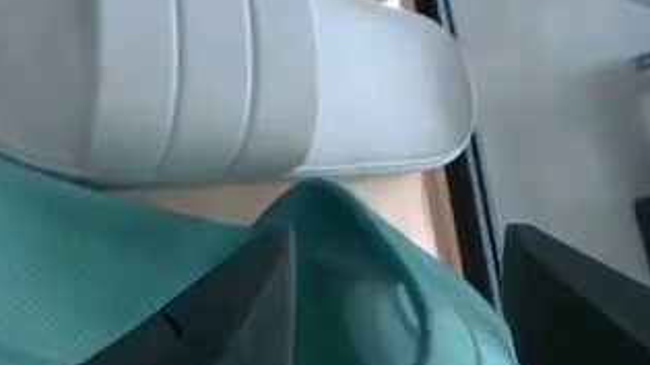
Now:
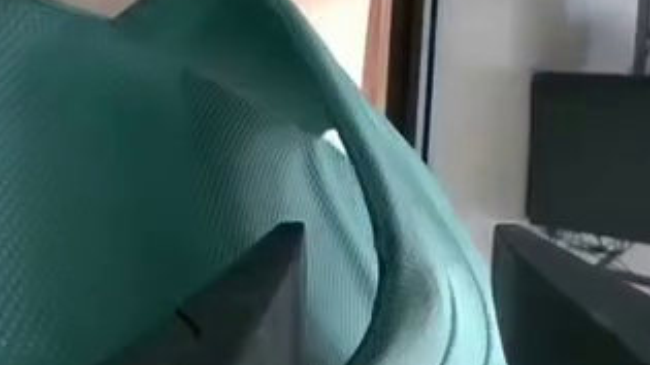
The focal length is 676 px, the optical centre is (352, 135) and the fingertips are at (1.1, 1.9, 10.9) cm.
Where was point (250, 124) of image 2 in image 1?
[348, 284]
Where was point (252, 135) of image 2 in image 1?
[351, 291]
